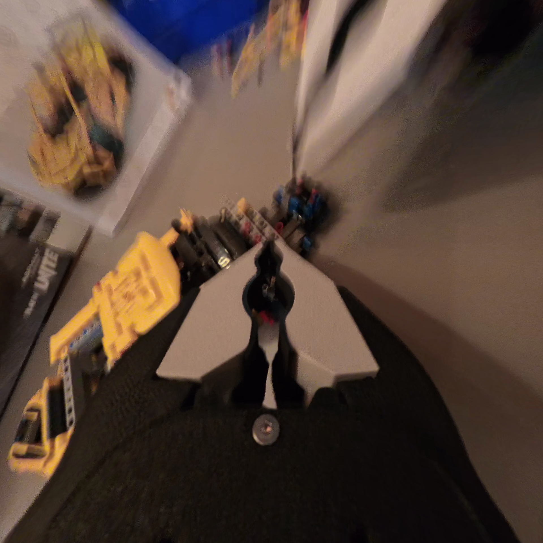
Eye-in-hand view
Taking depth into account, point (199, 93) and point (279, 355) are 39.4 centimetres apart.
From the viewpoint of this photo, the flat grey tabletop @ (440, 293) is 12.1 centimetres away.
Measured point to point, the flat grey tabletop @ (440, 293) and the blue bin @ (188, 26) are 51.3 centimetres apart.
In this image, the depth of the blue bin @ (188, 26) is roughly 35.8 centimetres.
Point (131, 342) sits 12.4 centimetres from the camera.
